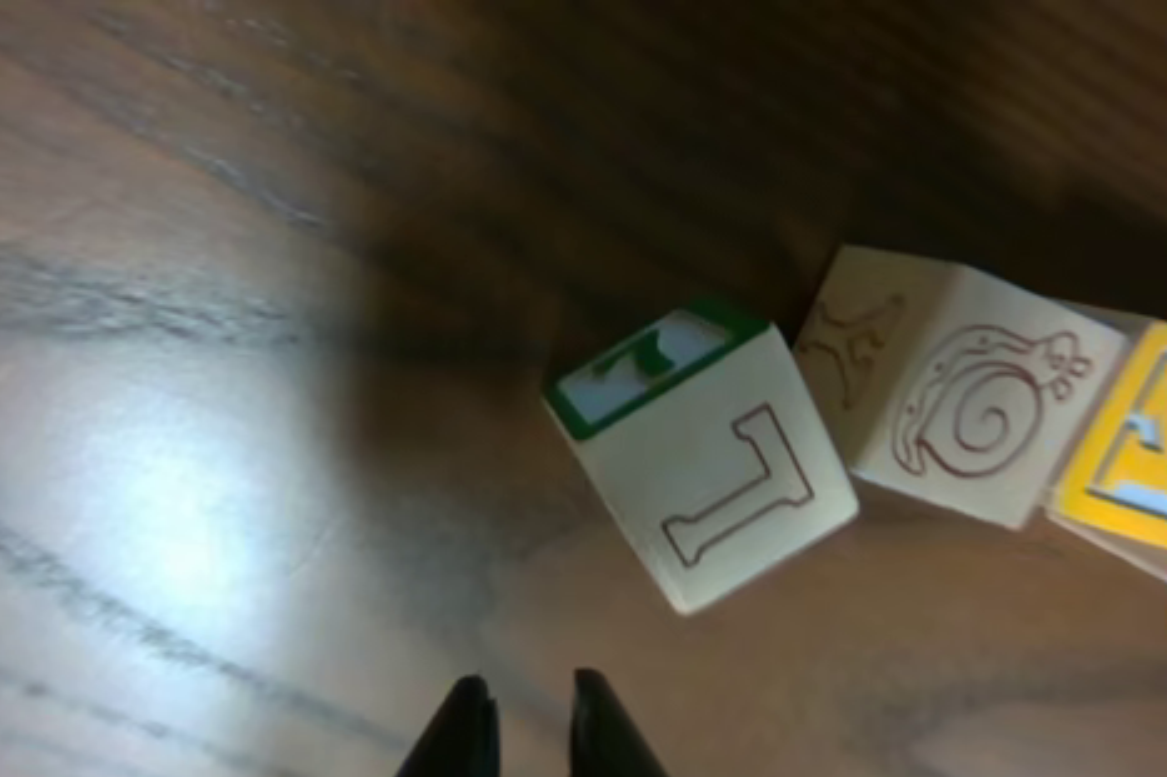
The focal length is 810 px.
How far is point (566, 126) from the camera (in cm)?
11.8
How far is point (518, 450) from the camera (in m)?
0.13
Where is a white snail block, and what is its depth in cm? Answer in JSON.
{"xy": [955, 366], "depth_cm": 10.6}
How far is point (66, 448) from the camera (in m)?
0.12
